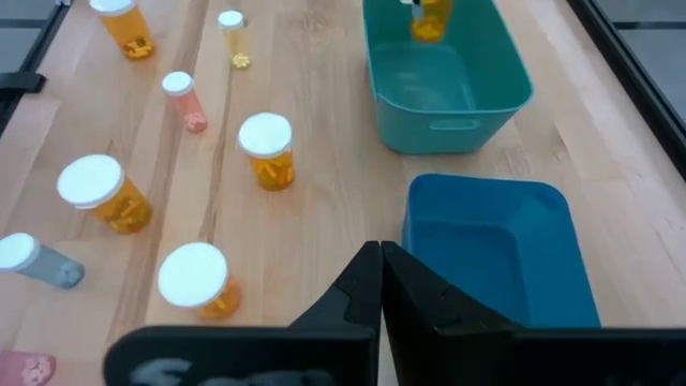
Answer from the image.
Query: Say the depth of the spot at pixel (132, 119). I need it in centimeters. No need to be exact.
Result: Close to 38 centimeters.
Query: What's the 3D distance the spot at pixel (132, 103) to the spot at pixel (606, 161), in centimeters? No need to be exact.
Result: That's roughly 53 centimeters.
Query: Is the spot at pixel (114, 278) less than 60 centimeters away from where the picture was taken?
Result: Yes.
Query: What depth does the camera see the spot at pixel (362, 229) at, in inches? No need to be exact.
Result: Around 13 inches.
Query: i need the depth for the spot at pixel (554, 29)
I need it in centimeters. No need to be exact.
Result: Its depth is about 49 centimeters.
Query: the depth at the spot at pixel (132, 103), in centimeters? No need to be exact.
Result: Looks like 39 centimeters.
